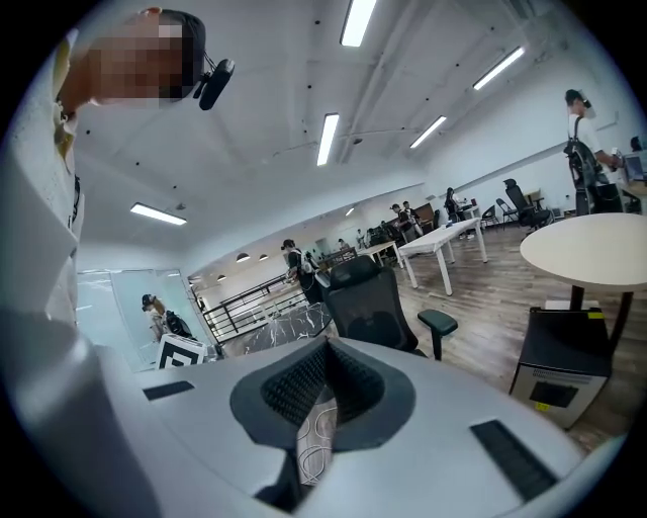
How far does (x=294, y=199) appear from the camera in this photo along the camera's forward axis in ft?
13.809

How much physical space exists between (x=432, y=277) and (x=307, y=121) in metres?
4.311

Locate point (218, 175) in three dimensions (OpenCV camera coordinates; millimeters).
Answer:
(-2702, -2185, 3090)

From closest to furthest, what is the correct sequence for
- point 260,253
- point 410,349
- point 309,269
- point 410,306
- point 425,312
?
point 425,312, point 410,349, point 410,306, point 309,269, point 260,253

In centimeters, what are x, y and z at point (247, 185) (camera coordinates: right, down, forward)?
(-230.5, -224.1, 392.9)

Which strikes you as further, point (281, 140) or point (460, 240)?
point (460, 240)

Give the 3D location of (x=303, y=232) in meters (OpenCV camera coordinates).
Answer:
(-0.813, -1.113, 5.709)

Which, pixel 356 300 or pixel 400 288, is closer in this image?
pixel 356 300

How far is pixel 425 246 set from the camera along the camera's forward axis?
1.953 m

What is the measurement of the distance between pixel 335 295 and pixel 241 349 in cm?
339.3

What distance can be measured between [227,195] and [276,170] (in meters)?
1.627

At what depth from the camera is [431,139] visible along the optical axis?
3.811 metres

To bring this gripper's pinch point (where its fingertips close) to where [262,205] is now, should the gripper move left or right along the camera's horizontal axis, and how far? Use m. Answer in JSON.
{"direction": "left", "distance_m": 1.802}

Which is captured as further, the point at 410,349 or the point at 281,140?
the point at 281,140

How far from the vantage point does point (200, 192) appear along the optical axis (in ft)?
10.729

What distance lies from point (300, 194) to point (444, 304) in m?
4.280

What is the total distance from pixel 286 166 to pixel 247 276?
12.759ft

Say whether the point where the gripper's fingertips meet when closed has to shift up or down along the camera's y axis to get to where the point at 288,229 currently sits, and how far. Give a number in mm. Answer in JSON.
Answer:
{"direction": "up", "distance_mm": 1024}

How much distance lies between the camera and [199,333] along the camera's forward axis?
3.340m

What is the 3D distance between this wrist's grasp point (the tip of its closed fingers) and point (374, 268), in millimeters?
1014

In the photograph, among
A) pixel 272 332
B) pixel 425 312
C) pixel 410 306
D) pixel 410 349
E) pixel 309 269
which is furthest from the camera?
pixel 309 269

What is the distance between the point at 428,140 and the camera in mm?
3881

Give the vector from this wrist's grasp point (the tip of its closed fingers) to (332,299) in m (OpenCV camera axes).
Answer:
(0.061, 0.242, 1.021)

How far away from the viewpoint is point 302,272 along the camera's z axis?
294.5cm

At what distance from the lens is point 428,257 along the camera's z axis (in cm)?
401.0

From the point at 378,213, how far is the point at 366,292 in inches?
230.85

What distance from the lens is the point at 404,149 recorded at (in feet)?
14.349
